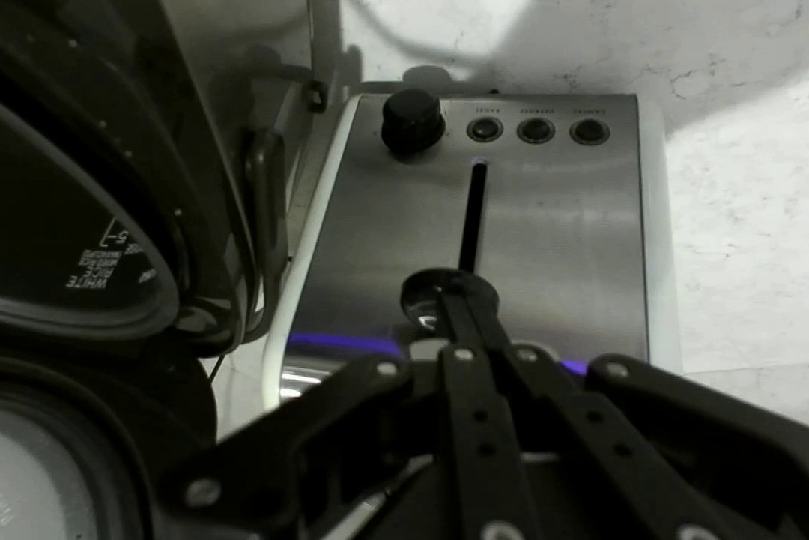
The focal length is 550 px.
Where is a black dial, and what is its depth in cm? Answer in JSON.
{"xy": [414, 126], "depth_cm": 24.7}
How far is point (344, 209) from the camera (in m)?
0.25
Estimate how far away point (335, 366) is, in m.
0.21
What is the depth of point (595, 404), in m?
0.10
